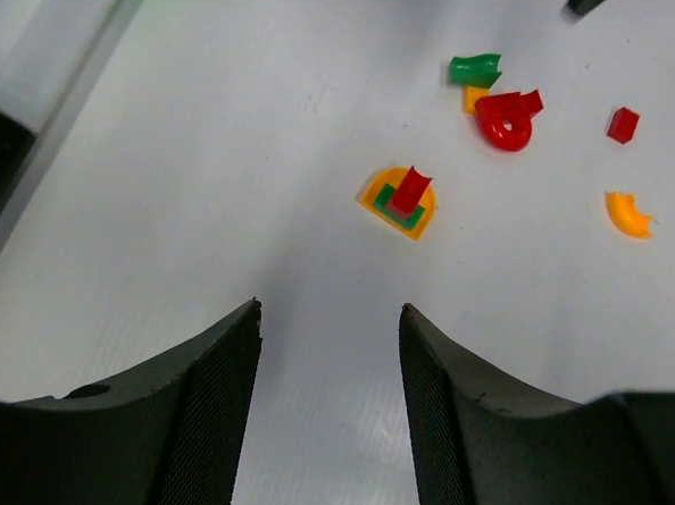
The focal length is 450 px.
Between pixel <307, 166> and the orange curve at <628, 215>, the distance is two hundred forty-two millimetres.
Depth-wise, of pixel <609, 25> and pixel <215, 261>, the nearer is pixel <215, 261>.
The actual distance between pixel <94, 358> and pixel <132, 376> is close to two hundred eight millimetres.
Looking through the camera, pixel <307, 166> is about three hundred five millimetres away.
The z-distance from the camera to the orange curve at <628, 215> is three hundred twenty-six millimetres.
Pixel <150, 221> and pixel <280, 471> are one hundred seventy-three millimetres apart.
